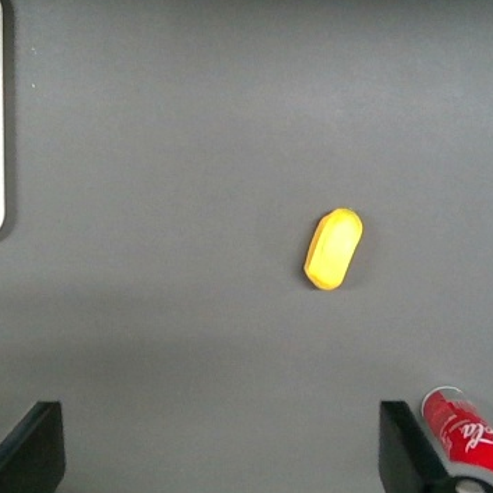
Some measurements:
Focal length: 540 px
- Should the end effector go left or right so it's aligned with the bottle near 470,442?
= right
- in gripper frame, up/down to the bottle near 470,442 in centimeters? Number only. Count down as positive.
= 18.0
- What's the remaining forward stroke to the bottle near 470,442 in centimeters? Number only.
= 30.5
